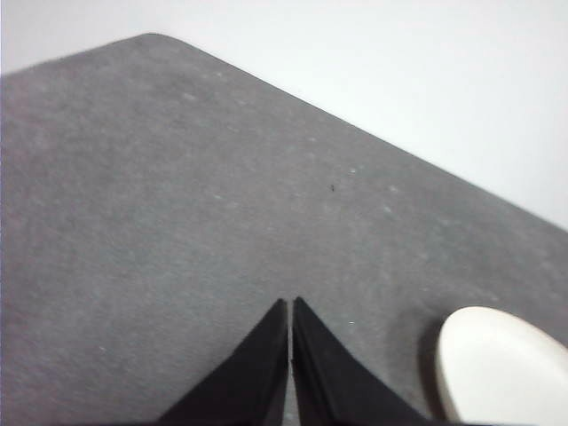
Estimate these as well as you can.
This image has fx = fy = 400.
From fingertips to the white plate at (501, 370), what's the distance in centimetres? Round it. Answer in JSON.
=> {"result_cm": 30}
